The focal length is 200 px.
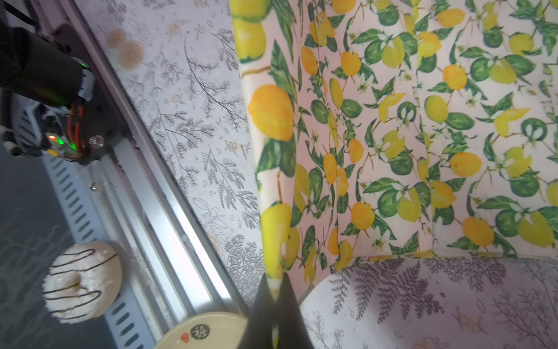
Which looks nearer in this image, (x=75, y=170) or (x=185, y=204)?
(x=185, y=204)

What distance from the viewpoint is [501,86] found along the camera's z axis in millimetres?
180

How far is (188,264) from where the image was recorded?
21.1cm

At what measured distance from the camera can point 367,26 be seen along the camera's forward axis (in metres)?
0.200

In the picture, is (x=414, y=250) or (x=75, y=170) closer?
(x=414, y=250)

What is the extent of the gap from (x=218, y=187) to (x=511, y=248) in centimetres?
26.4

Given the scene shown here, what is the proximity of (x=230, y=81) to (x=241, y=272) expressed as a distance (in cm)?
19.8

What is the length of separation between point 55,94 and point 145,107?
0.090 metres

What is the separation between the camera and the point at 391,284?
0.181 meters

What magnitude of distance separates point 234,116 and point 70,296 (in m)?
0.227

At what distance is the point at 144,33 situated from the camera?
0.264 m

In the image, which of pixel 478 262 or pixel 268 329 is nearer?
pixel 268 329

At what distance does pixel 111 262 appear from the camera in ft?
0.660

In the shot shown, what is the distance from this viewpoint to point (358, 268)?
0.612 ft

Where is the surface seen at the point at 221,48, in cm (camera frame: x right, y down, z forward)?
(-7.1, -14.5, 24.2)

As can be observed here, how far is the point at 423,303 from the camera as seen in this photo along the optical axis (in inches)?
6.92

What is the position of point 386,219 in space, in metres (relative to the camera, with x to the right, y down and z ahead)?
(0.092, 0.036, 0.175)
